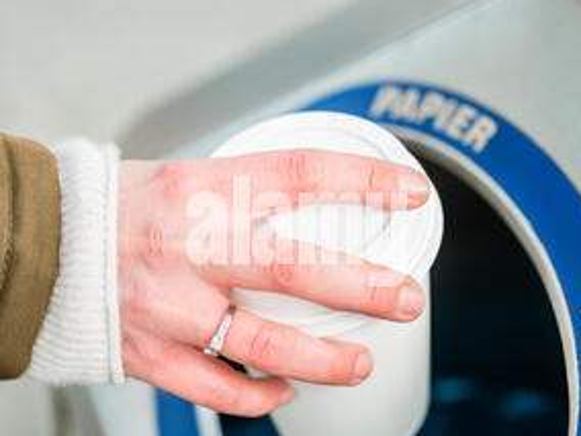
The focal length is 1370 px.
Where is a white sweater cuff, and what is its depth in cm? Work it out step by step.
Location: (84, 273)
Opposite edges: (76, 381), (91, 142)
Apparent size = √((91 - 76)² + (381 - 142)²) = 239 px
Real size ≈ 8.9 cm
Depth = focal length · real size / apparent size = 1370 · 8.9 / 239 = 51.0 cm
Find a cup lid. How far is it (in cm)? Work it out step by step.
Location: (340, 220)
Opposite edges: (318, 111), (363, 322)
Apparent size = √((363 - 318)² + (322 - 111)²) = 216 px
Real size ≈ 7.7 cm
Depth = focal length · real size / apparent size = 1370 · 7.7 / 216 = 48.8 cm
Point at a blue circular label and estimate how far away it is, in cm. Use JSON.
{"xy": [571, 279], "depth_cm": 52.3}
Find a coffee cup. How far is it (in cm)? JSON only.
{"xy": [389, 344], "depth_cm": 51.5}
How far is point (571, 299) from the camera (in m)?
0.522
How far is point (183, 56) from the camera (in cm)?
66.1
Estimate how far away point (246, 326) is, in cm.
51.1
